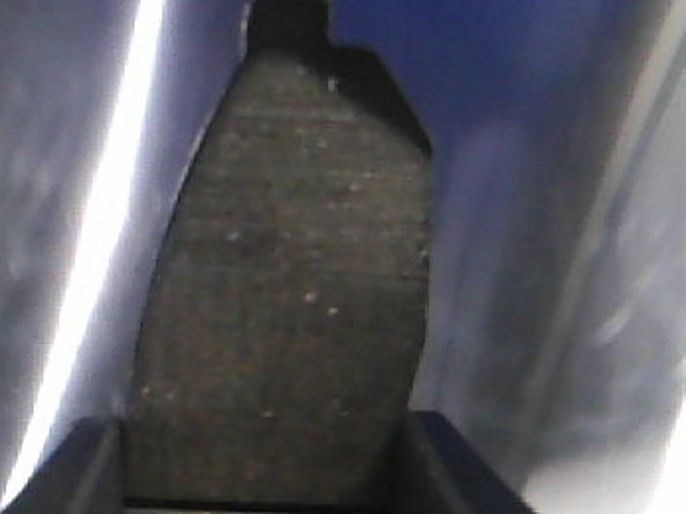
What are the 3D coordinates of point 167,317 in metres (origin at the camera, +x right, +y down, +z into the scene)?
(-0.021, 0.007, 0.117)

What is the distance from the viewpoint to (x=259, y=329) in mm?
117

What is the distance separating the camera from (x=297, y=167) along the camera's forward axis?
11.7cm

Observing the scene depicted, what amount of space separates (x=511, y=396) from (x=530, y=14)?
118 mm

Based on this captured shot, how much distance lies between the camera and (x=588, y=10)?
0.306 meters

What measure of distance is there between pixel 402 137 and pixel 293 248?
0.019 metres

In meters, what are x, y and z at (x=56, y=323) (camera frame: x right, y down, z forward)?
(-0.081, 0.019, 0.269)

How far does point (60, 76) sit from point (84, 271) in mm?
63

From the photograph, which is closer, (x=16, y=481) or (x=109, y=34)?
(x=16, y=481)

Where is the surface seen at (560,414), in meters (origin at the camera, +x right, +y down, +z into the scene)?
(0.058, 0.042, 0.271)

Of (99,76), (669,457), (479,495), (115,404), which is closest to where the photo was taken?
(479,495)

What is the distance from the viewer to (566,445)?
0.269 m

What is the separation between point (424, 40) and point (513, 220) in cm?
6.2

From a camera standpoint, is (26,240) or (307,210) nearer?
(307,210)

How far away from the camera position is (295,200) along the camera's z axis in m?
0.117

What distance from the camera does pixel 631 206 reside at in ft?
0.946

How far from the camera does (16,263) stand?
27.3cm

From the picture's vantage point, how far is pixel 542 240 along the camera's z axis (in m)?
0.285

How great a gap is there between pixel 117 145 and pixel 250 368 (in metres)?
0.182

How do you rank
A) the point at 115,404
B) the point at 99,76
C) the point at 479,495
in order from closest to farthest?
1. the point at 479,495
2. the point at 115,404
3. the point at 99,76

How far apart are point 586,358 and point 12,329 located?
15.9 centimetres

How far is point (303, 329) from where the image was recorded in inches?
4.64

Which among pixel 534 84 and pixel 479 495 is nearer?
pixel 479 495
